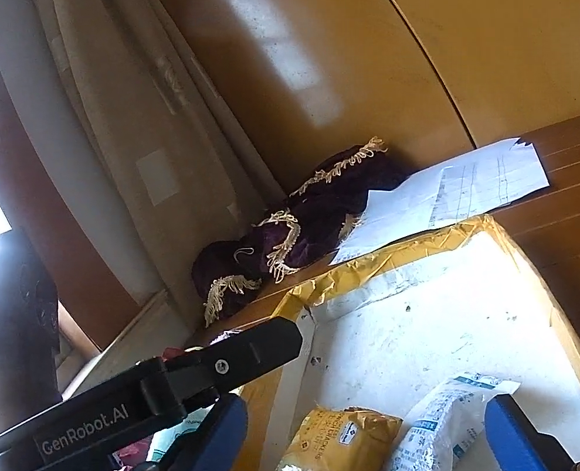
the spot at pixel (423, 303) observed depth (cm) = 26.4
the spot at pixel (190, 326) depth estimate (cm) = 61.1
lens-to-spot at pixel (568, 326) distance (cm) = 11.7
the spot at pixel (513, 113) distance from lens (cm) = 52.0
